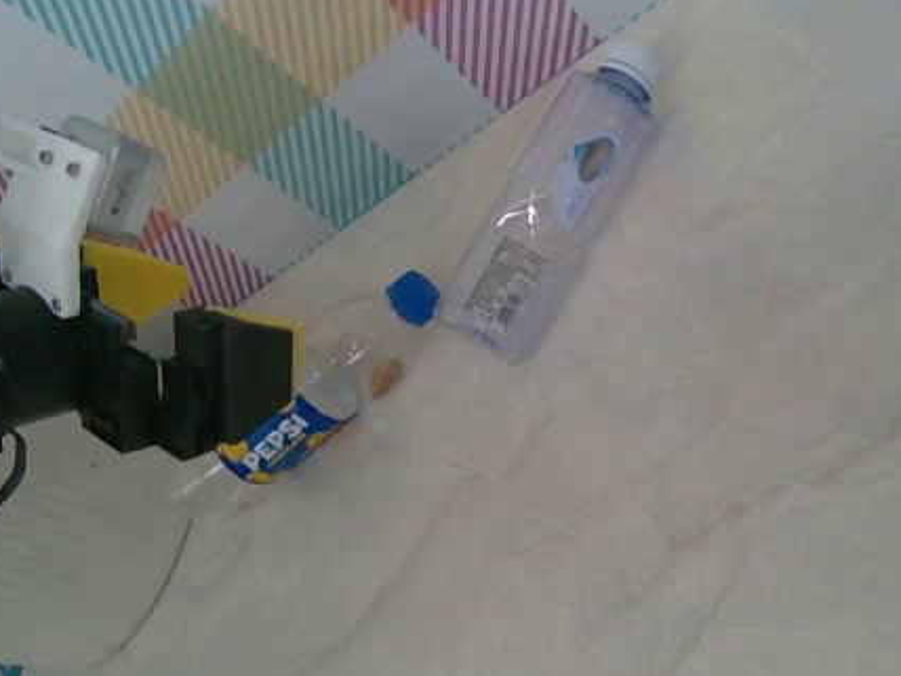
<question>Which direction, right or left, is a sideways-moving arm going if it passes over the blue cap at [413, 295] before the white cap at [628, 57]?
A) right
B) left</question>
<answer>A)</answer>
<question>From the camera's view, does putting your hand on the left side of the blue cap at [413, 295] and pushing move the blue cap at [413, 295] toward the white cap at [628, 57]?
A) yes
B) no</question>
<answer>A)</answer>
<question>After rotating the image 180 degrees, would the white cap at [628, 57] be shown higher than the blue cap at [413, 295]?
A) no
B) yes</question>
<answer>A)</answer>
